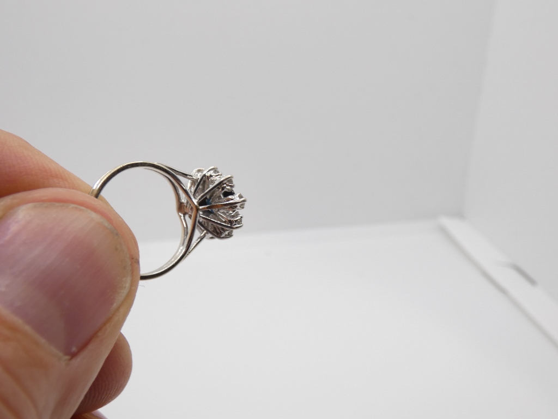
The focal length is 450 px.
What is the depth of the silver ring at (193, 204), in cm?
7.4
